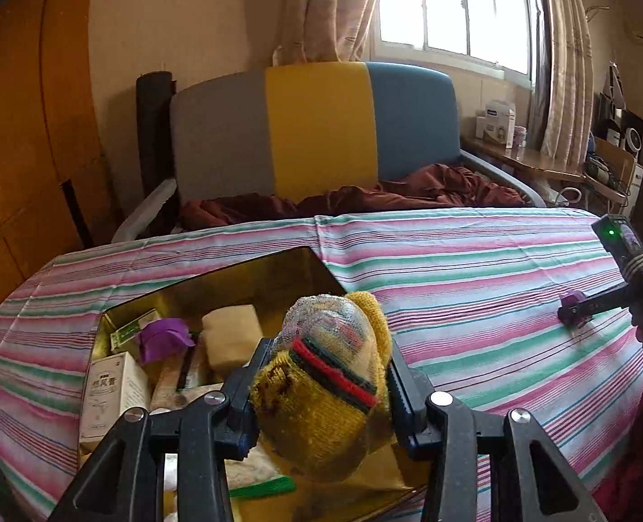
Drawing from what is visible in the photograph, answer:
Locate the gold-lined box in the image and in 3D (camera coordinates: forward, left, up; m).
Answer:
[265,277], at (0.325, 0.066, -0.019)

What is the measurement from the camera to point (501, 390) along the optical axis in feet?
0.655

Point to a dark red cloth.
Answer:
(401,190)

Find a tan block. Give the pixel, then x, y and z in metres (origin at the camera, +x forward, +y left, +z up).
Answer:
[231, 335], at (0.240, 0.082, -0.068)

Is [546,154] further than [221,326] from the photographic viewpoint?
Yes

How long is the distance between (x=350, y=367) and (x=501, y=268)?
1.258 ft

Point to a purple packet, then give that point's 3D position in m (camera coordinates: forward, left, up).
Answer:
(163,338), at (0.227, 0.150, -0.072)

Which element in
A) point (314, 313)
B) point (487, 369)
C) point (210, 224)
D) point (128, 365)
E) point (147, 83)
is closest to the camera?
point (314, 313)

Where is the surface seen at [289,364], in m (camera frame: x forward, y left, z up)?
(0.077, 0.009, -0.030)

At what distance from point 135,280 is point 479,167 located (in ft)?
3.527

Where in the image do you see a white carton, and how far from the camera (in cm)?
(111,390), 16.8 cm

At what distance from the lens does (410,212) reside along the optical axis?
19.97 inches

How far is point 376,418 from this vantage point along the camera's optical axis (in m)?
0.078

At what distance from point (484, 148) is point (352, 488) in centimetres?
129.9

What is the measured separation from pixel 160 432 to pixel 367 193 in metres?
0.509

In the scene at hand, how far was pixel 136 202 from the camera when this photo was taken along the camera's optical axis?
1149 mm

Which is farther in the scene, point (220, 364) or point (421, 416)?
point (220, 364)

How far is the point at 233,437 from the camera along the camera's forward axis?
6.2 cm

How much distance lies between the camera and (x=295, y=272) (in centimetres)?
33.4

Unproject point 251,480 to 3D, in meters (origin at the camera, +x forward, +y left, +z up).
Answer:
(0.138, 0.047, -0.144)

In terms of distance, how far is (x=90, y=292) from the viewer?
14.30 inches

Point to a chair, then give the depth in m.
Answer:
(315, 132), 0.889 m

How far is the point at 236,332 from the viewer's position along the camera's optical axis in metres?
0.243
